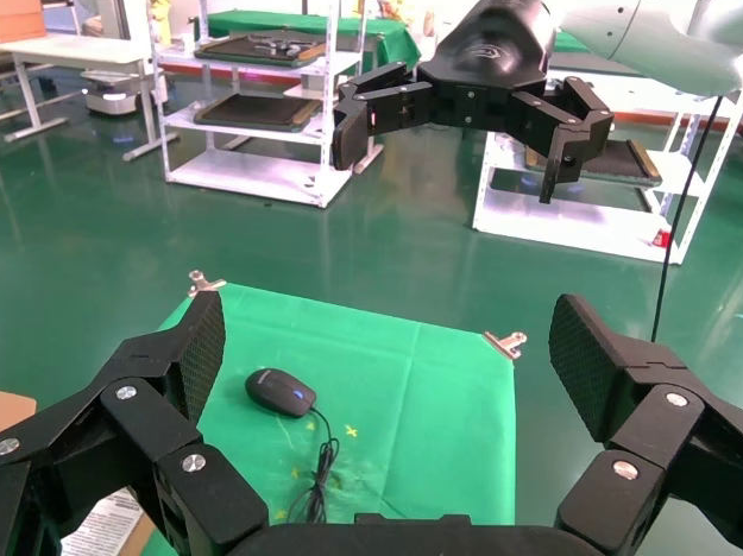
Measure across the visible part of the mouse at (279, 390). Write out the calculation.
Real span ≈ 5.0 cm
Opposite edges: (271, 409), (288, 374)
Span in the image = √((288 - 271)² + (409 - 374)²) = 39 px
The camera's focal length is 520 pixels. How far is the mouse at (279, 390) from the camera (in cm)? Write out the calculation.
Depth = focal length × real span / span in the image = 520 × 5.0 / 39 = 66.7 cm
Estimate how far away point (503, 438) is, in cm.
67.1
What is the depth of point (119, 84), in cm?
346.1
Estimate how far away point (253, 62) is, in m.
2.10
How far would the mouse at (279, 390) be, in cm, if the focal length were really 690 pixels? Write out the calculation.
Depth = focal length × real span / span in the image = 690 × 5.0 / 39 = 88.5 cm
